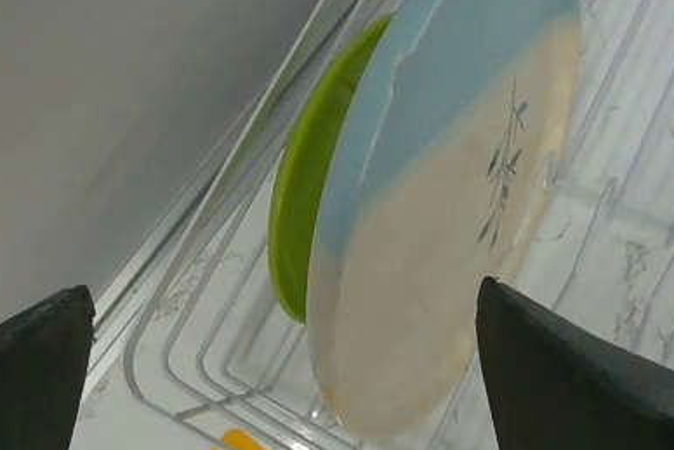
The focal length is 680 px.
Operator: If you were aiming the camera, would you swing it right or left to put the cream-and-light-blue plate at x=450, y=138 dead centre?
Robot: right
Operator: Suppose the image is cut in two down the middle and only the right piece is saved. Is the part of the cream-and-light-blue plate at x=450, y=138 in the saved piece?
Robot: yes
